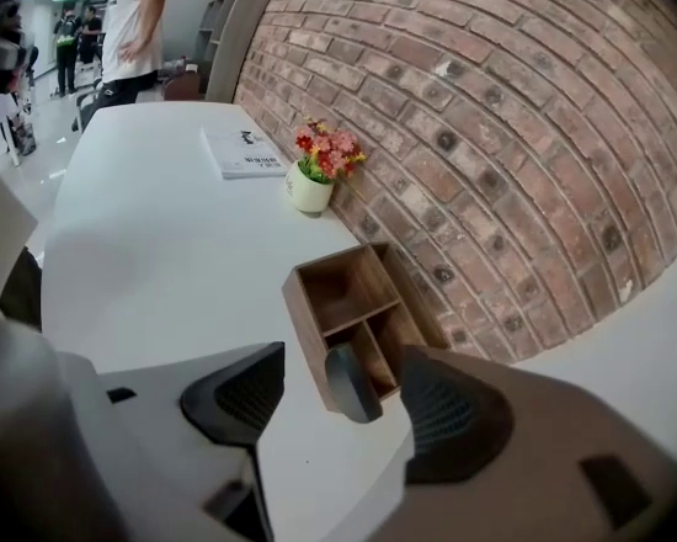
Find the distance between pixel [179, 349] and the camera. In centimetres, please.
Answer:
18.3 cm
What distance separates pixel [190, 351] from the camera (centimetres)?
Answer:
18.9 cm
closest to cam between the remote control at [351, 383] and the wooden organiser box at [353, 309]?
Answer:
the remote control
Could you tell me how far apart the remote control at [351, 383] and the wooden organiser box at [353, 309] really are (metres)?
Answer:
0.220 m
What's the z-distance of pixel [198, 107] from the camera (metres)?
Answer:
0.470 m
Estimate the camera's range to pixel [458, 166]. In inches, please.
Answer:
10.2 in
